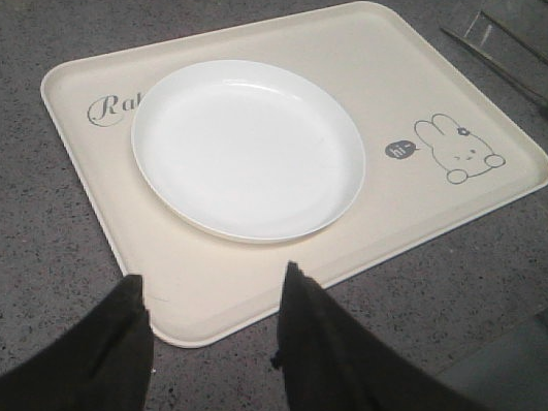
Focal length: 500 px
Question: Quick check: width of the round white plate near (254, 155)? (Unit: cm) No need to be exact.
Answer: 18 cm

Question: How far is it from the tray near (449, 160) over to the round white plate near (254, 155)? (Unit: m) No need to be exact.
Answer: 0.17 m

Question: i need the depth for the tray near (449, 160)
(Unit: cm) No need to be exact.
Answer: 43 cm

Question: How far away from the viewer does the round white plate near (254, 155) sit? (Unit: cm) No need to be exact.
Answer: 40 cm

